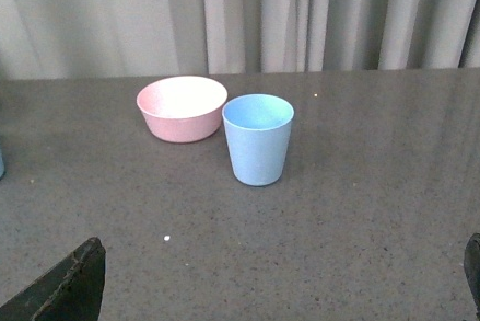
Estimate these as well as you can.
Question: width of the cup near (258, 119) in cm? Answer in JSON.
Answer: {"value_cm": 6.4}

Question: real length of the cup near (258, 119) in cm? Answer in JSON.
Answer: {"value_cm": 10.4}

